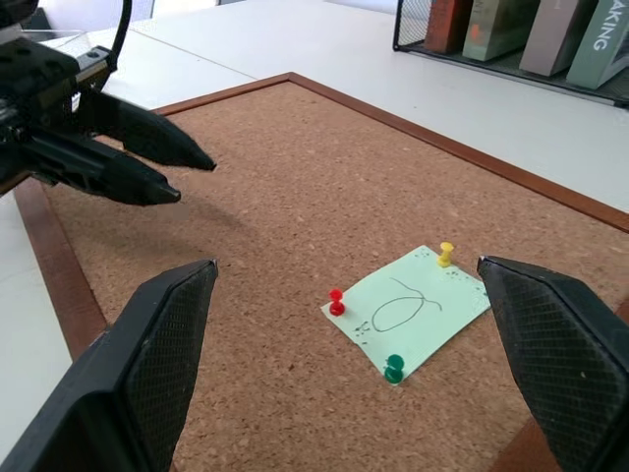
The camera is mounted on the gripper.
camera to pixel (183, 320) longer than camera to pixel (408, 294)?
No
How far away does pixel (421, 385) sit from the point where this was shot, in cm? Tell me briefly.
16 centimetres, roughly.
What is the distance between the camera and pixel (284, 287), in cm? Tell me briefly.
Around 20 centimetres.
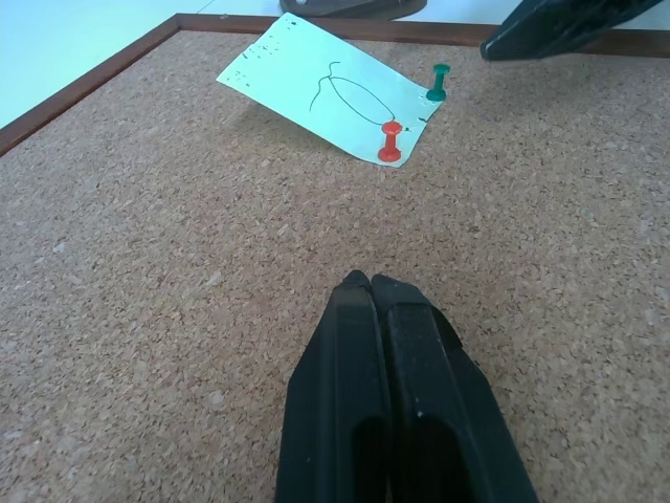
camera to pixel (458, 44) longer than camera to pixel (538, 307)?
Yes
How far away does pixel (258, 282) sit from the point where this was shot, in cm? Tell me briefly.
12 centimetres, roughly.
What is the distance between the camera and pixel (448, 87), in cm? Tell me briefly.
Around 17 centimetres.
